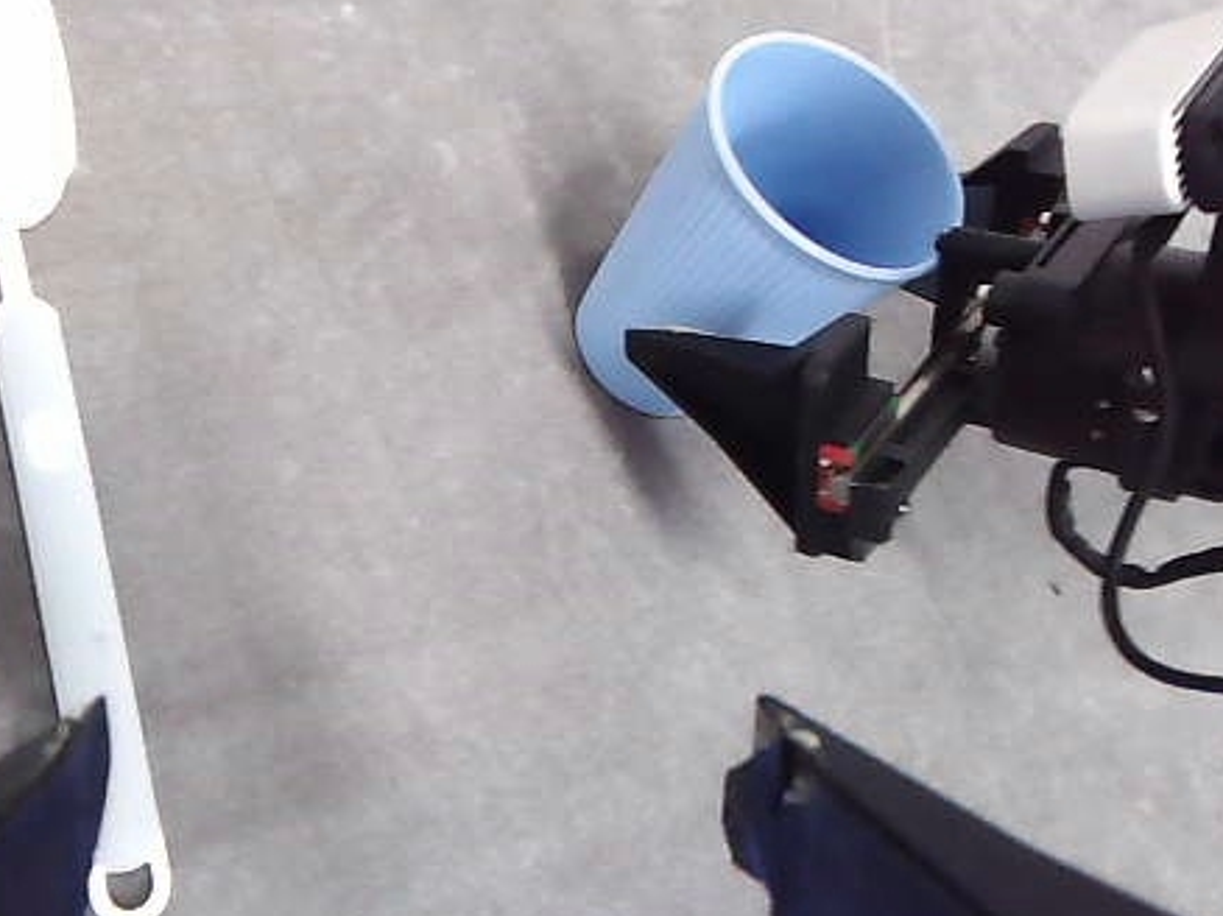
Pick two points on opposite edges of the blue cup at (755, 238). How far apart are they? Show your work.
Physical size ≈ 7.4 cm
Opposite edges: (652, 177), (868, 306)
Size in pixels = √((868 − 652)² + (306 − 177)²) = 252 px
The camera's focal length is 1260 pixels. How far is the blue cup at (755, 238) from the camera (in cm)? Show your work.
Depth = focal length × physical size / size in pixels = 1260 × 7.4 / 252 = 37.0 cm
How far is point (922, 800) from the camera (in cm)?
9.0
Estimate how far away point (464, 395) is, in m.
0.415
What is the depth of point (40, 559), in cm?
32.8
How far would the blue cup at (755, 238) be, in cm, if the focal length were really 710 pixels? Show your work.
Depth = focal length × physical size / size in pixels = 710 × 7.4 / 252 = 20.8 cm
